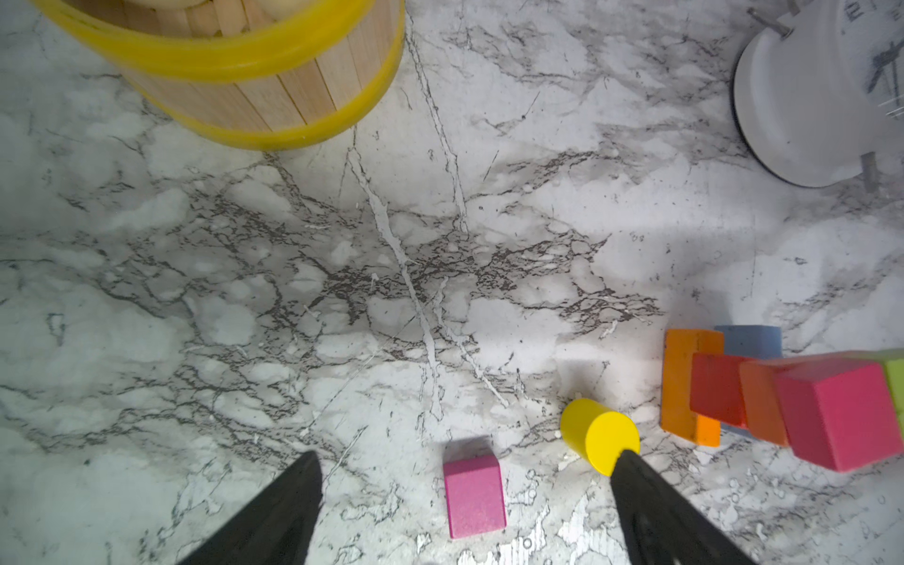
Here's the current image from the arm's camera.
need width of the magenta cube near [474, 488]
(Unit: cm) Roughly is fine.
3 cm.

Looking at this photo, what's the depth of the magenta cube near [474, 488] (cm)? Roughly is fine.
16 cm.

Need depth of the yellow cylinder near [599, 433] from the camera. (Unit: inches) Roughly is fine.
6 in.

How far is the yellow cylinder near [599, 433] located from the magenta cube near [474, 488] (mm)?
69 mm.

